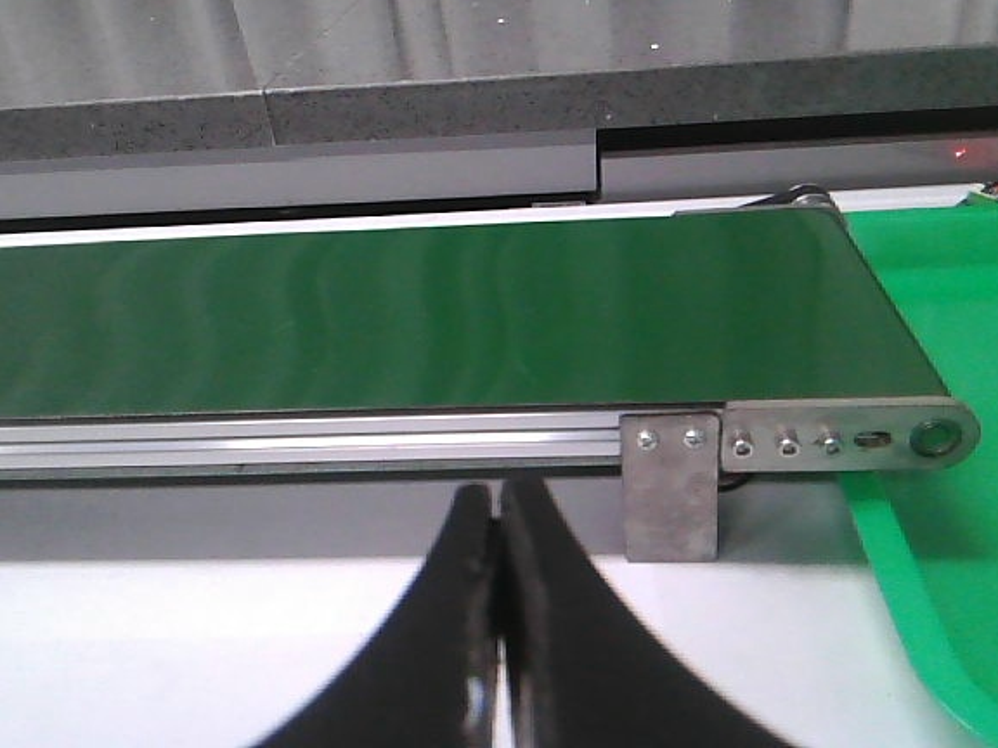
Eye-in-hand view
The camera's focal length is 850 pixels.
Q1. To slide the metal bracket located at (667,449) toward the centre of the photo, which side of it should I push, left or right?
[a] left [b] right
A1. [b]

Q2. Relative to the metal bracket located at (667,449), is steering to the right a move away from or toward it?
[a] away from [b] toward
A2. [b]

